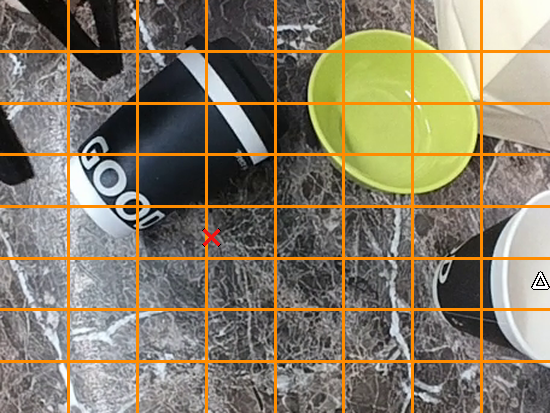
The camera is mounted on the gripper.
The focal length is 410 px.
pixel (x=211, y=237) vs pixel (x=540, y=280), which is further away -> Pixel (x=211, y=237)
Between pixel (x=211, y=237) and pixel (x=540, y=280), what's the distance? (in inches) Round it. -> 8 in
